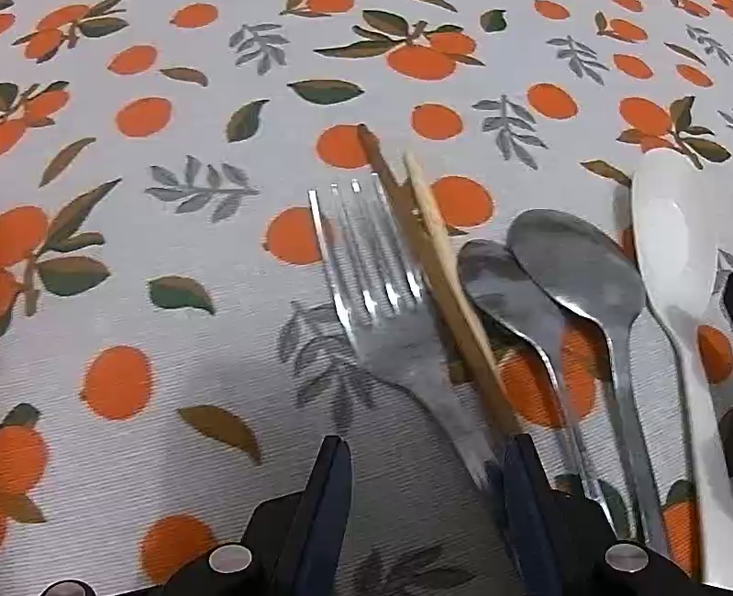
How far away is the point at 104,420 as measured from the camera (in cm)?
13.4

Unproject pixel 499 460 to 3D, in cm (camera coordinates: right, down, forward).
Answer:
(3.3, 4.1, 13.6)

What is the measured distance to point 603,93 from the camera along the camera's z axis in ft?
0.708

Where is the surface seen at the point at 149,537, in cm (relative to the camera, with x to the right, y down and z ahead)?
(-5.4, 5.7, 12.1)

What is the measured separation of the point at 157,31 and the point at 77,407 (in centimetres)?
16.8

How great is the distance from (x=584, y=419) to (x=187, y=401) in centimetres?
10.6

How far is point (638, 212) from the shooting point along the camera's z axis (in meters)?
0.168

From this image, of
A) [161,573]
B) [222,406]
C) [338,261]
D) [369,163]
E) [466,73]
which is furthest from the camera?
[466,73]

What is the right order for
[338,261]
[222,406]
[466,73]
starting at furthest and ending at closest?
1. [466,73]
2. [338,261]
3. [222,406]

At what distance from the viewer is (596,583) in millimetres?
70

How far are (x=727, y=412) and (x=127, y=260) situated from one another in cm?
18.8

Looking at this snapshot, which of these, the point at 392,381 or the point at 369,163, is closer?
the point at 392,381

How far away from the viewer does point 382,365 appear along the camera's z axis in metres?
0.148

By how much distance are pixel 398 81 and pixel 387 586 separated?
174mm

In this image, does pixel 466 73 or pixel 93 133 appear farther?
pixel 466 73

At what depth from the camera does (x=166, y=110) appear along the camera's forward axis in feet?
0.629

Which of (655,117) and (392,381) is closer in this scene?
(392,381)

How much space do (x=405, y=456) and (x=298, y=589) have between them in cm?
6.2

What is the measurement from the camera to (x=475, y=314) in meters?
0.153

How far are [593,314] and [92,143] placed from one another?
17.8 cm

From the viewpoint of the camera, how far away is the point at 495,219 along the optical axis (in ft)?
0.575

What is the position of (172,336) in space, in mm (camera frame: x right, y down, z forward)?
(-53, 10, 148)

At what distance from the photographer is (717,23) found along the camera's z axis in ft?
0.906
